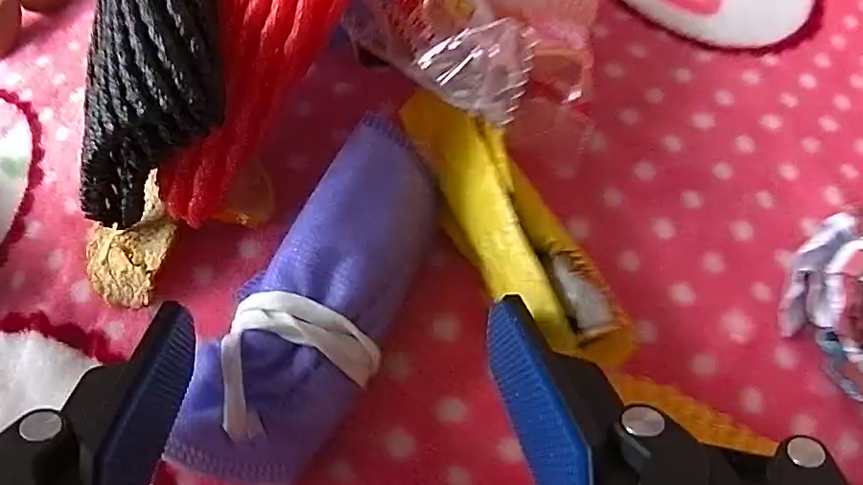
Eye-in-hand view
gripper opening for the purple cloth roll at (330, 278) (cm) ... 3.6
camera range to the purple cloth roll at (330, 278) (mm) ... 136
